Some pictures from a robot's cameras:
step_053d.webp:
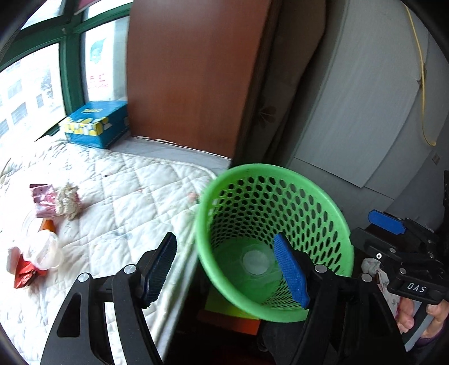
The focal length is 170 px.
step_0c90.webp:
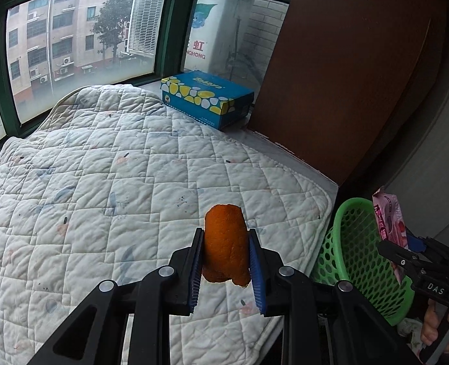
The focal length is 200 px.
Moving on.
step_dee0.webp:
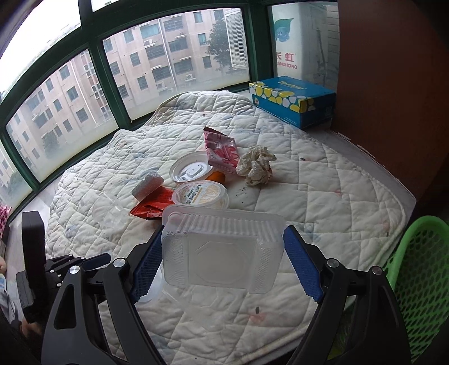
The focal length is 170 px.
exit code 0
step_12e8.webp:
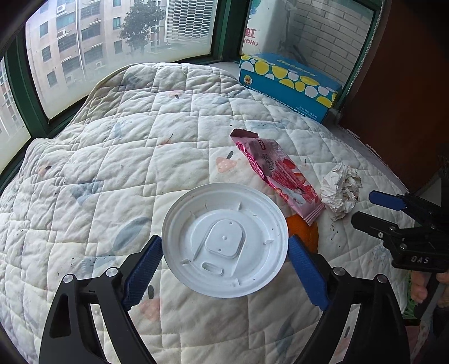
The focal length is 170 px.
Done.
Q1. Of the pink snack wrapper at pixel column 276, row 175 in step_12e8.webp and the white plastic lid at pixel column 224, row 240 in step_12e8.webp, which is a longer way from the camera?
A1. The pink snack wrapper.

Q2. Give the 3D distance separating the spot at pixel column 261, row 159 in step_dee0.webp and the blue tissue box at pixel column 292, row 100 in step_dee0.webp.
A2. 0.203 m.

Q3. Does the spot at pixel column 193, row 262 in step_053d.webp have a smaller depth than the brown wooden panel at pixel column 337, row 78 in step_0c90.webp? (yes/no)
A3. Yes.

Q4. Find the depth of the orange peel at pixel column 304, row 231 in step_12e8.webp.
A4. 0.150 m.

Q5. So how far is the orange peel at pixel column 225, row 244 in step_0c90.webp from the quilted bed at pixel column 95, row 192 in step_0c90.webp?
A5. 0.295 m.

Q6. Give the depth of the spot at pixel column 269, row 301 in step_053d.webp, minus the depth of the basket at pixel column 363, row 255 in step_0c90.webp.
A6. -0.075 m.

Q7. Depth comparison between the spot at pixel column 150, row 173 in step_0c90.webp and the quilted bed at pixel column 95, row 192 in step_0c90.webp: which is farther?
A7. The spot at pixel column 150, row 173 in step_0c90.webp.

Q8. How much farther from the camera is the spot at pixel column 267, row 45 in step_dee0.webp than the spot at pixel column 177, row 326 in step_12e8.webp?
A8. 0.447 m.

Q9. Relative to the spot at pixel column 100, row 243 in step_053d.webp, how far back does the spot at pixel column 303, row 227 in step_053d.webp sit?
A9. 0.136 m.

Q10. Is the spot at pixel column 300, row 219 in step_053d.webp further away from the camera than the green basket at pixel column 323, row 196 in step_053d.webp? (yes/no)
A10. Yes.

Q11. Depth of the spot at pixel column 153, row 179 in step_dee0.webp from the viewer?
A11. 0.278 m.

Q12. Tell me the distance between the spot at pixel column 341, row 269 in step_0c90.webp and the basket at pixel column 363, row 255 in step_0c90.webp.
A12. 0.265 m.

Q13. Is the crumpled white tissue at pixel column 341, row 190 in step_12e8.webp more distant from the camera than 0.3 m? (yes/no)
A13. No.

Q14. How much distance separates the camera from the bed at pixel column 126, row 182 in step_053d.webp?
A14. 0.307 m.

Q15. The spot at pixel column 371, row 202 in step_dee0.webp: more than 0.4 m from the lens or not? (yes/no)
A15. No.

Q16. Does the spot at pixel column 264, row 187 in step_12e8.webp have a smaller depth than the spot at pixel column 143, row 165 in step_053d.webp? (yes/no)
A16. Yes.

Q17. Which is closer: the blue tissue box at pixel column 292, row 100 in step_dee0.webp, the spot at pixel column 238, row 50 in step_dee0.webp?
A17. The blue tissue box at pixel column 292, row 100 in step_dee0.webp.

